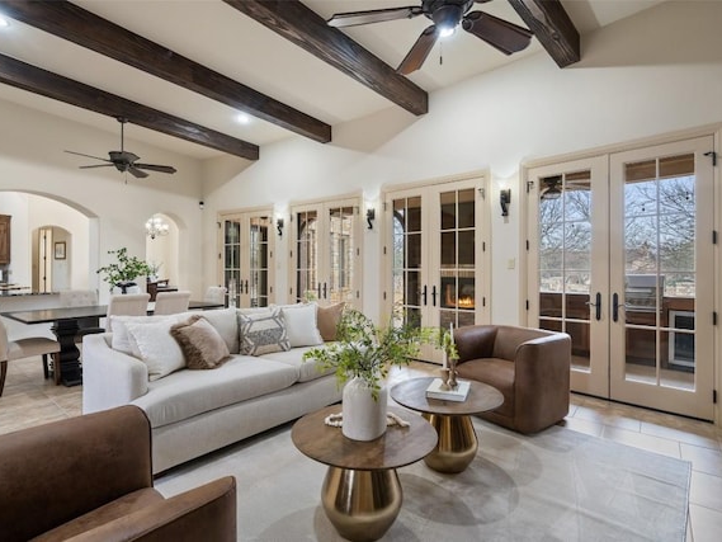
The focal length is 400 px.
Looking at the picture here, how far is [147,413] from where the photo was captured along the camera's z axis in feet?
7.44

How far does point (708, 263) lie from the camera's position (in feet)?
10.9

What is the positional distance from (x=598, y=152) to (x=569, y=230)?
2.52 ft

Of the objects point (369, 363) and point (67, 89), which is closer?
point (369, 363)

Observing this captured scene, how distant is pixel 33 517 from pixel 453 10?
319 centimetres

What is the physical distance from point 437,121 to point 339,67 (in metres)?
1.58

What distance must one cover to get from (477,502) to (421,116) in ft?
14.6

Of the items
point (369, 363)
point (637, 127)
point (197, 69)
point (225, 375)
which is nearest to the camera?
point (369, 363)

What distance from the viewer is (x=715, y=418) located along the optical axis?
329 centimetres

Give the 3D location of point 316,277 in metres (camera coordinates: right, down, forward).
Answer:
(-0.73, 0.10, 6.41)

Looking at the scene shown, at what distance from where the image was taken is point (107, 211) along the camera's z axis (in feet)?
21.5

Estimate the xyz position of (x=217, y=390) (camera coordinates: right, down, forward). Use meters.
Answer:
(-0.96, 0.79, 2.61)

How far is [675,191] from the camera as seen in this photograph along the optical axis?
3.50 m

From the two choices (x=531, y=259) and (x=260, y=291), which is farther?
(x=260, y=291)

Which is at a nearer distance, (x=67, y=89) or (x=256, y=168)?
(x=67, y=89)

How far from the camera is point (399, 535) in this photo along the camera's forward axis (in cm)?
188

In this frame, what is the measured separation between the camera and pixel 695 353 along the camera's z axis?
3.39 meters

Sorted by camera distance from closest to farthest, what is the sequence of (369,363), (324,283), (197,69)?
1. (369,363)
2. (197,69)
3. (324,283)

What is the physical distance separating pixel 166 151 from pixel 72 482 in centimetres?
734

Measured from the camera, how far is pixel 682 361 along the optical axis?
137 inches

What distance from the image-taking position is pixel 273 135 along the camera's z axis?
6.73m

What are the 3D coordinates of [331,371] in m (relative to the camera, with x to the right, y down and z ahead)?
(-0.26, 0.88, 3.48)

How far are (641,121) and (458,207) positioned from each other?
193cm
